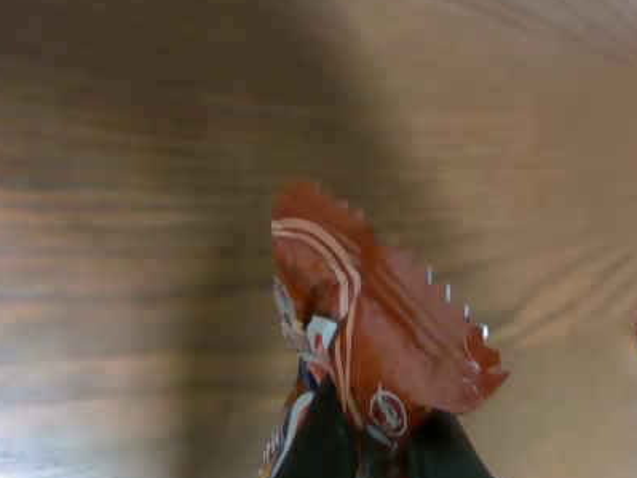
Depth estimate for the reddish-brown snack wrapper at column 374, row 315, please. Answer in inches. 3.3 in
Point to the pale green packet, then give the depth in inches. This photo doesn't show any pale green packet.
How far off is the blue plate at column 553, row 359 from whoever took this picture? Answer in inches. I can't tell, because I don't see any blue plate.
